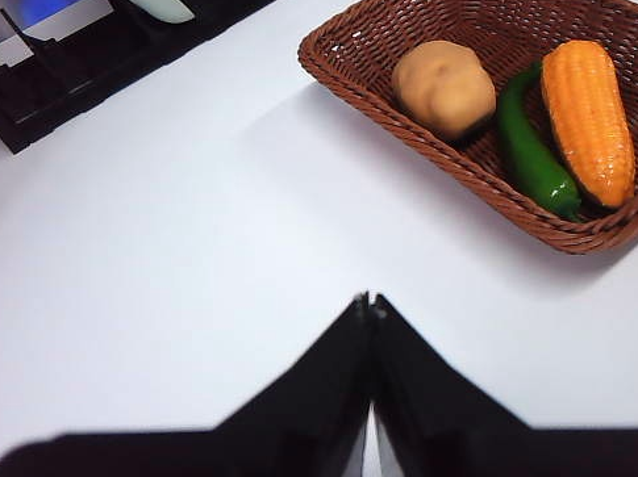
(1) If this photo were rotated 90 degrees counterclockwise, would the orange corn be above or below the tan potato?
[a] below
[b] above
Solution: [b] above
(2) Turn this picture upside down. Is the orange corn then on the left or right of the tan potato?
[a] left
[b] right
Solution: [a] left
